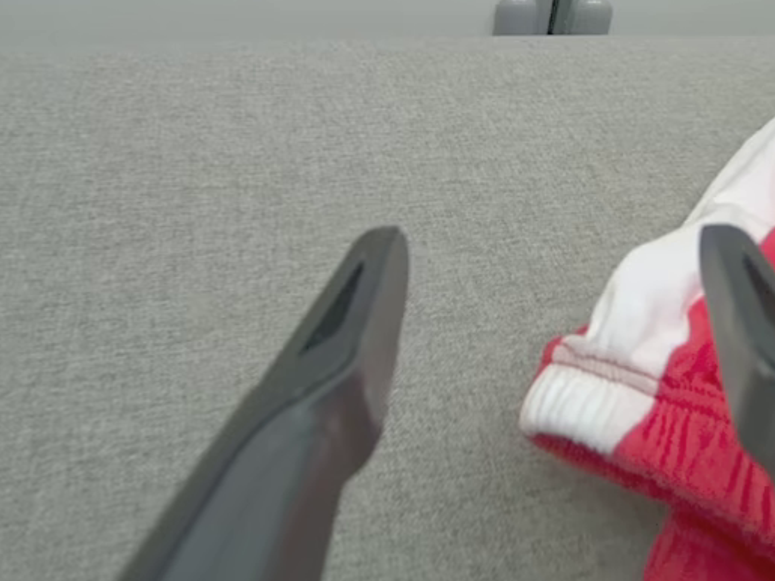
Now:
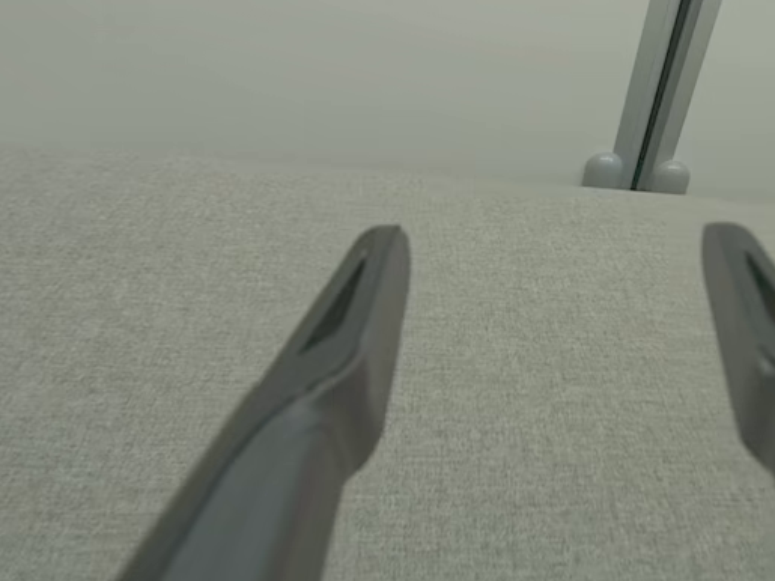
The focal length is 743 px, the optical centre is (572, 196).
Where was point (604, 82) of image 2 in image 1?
out of view
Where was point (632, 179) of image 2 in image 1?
[549, 19]
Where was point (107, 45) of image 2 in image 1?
out of view
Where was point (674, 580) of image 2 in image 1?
hidden
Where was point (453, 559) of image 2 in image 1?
out of view
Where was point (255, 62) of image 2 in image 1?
out of view
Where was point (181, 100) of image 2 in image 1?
out of view
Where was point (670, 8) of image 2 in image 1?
out of view
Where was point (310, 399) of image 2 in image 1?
on the gripper
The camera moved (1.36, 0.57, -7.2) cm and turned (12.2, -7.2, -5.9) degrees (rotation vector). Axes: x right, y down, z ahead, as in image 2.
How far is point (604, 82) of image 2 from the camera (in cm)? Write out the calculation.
Match in image 1: out of view, so can't triangulate
Estimated depth ≈ 72.7 cm
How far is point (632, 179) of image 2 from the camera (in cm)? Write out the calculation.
Match in image 1: (549, 19)
Lens distortion: small
Without the rotation = (549, 19) rotated by (-12.2, 7.2, 5.9) degrees = (652, 183)
Disparity in x = 652 − 632 = 20 px
Pixels from centre = 652 − 572 = 80 px
Depth = (focal length × move right − pixels from centre × move ahead) ÷ disparity = (743 × 1.36 − 80 × (-7.2)) ÷ 20 = (1010.48 − (-576)) ÷ 20 = 1586.48 ÷ 20 = 79.3 cm
